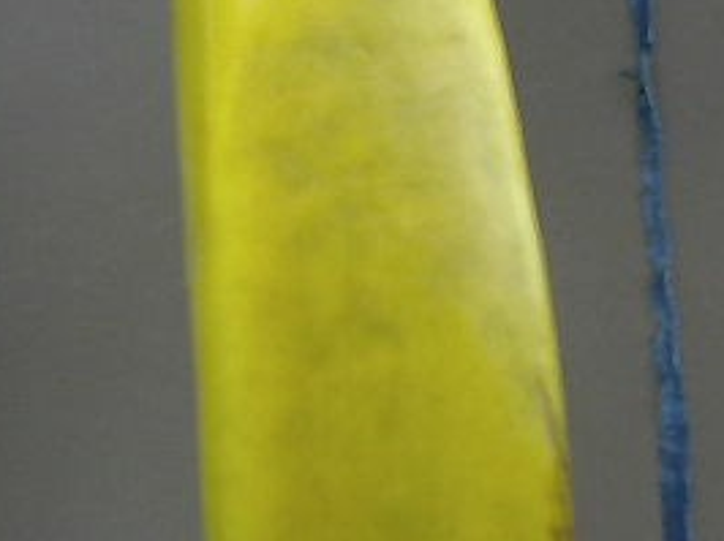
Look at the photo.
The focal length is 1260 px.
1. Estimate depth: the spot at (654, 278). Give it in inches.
15.5 in.
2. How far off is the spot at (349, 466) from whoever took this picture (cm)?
The spot at (349, 466) sits about 10.9 cm away.
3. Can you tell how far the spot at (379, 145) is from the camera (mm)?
Estimated at 111 mm.
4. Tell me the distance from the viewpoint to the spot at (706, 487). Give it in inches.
Around 15.3 in.
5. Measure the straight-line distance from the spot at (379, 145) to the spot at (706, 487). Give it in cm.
Approximately 30.4 cm.
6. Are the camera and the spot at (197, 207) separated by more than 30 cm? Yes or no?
No
